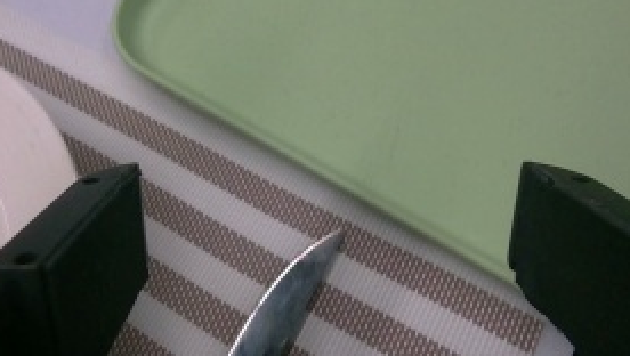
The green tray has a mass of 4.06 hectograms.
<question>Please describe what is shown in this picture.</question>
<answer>The picture shows a green tray, a metal blade and part of a pale, rounded object on and around a striped woven mat, with two dark gripper fingers at the sides of the view.</answer>
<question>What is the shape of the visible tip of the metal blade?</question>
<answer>It tapers to a point.</answer>
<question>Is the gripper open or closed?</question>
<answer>The gripper is open.</answer>
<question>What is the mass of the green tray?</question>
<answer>The mass of the green tray is 4.06 hectograms.</answer>
<question>The green tray @ column 494, row 53 is how far from the camera? I need it in cm.</question>
<answer>20.6 centimetres</answer>
